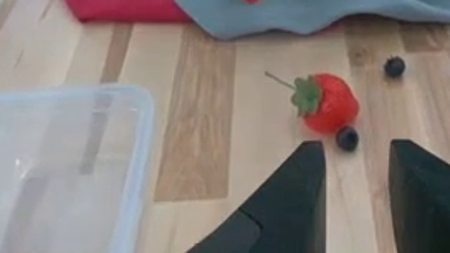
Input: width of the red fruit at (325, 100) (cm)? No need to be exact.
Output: Somewhere near 4 centimeters.
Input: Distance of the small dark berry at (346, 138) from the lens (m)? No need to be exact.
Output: Close to 0.35 meters.
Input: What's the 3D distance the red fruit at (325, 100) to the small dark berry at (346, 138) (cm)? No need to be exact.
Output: Looks like 3 centimeters.
